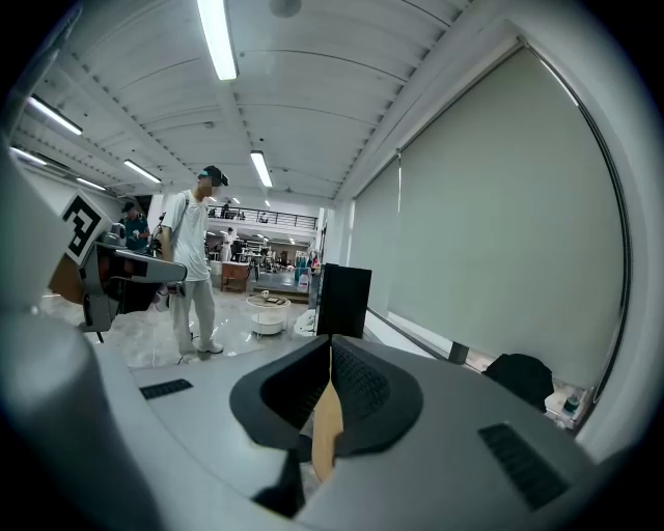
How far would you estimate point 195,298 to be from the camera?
112.8 cm

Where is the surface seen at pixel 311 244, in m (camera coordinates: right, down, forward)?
(-0.704, -0.569, 4.907)

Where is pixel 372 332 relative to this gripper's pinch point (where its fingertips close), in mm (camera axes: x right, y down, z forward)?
(414, 683, 1430)

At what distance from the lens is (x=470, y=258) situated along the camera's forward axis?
80.6cm

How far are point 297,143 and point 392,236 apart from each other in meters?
2.05

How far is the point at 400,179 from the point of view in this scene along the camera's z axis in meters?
1.62

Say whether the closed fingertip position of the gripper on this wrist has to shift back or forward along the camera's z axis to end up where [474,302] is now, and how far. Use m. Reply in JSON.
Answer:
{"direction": "forward", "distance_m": 0.639}

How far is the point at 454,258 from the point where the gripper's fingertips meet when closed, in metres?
1.17

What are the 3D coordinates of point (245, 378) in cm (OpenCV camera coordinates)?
(-3.8, 5.0, 5.4)

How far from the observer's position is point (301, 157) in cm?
245.7

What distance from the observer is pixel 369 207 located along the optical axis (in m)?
2.43

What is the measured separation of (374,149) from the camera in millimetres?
1878

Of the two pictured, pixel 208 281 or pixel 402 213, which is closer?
pixel 208 281

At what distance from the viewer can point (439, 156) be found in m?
1.04

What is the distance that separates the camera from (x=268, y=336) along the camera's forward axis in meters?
1.84

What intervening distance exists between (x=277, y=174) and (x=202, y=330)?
10.514 feet

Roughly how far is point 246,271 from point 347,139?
3687 mm

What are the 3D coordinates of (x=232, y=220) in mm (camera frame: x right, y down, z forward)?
(-3328, -1379, 4561)

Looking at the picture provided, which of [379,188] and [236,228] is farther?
[236,228]

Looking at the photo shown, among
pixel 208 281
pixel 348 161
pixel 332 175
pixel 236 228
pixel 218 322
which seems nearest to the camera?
pixel 208 281

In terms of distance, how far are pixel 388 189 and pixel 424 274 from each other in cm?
128.3

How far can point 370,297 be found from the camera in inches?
82.11

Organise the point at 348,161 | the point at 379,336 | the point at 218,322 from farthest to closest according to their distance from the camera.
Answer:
the point at 348,161 → the point at 218,322 → the point at 379,336

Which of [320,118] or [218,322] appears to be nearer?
[320,118]

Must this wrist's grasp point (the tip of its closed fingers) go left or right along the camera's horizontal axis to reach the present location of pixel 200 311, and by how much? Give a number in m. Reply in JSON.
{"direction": "left", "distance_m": 1.231}

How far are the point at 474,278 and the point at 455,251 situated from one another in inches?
9.01

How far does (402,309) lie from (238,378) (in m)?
1.55
